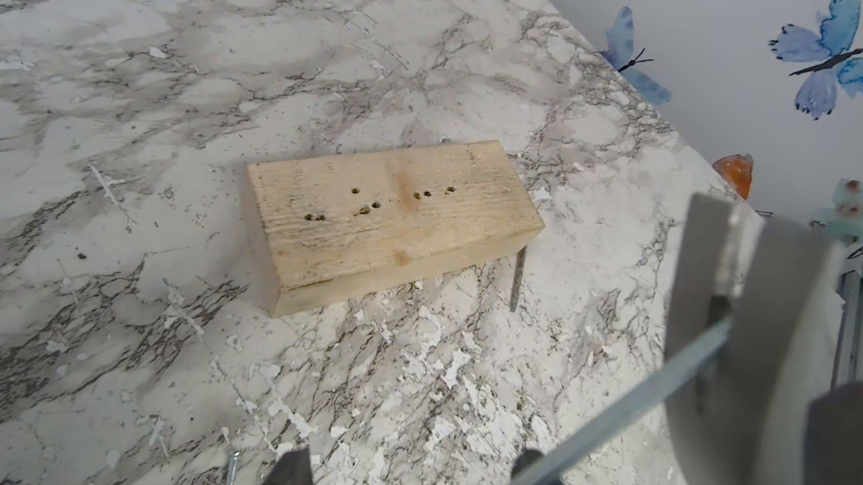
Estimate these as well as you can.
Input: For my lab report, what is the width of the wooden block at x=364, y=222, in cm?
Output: 8.4cm
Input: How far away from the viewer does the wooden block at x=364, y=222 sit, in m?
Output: 0.270m
